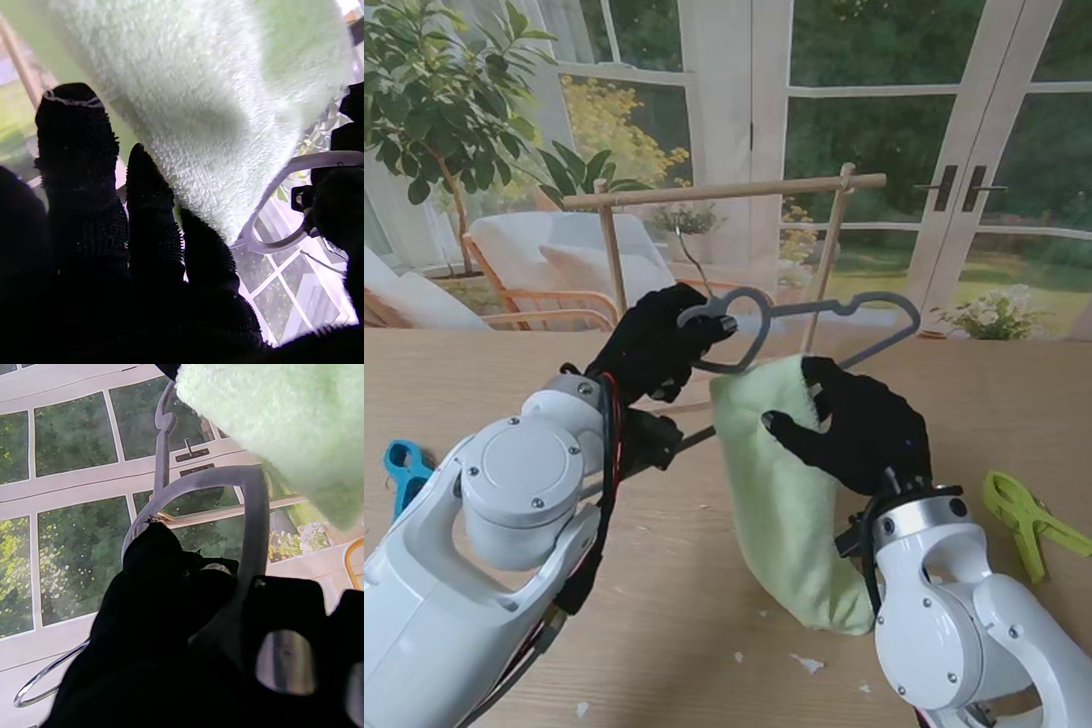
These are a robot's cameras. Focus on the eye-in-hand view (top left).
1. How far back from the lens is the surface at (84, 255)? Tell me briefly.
Maybe 76 mm.
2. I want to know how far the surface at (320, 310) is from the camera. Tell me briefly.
641 mm or so.
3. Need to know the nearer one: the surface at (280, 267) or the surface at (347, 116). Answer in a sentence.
The surface at (347, 116) is nearer the lens.
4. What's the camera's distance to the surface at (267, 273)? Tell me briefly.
602 mm or so.
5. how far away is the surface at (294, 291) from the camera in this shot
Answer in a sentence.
It's about 622 mm away.
